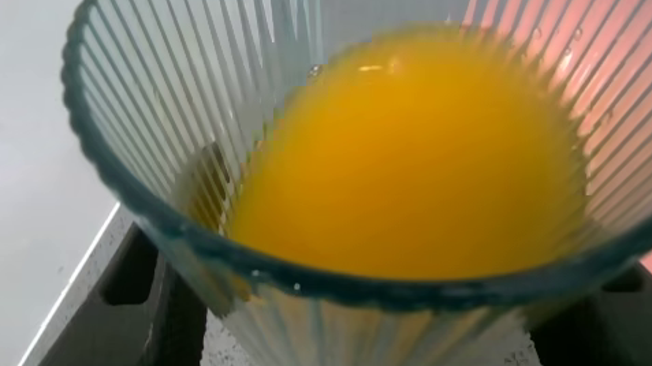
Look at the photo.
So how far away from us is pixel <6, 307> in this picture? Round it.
0.39 meters.

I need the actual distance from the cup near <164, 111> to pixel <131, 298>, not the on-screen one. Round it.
0.04 meters.

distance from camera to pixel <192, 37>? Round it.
0.10 meters.

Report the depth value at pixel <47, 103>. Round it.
0.35 meters.

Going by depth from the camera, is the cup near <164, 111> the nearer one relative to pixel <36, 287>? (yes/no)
Yes.

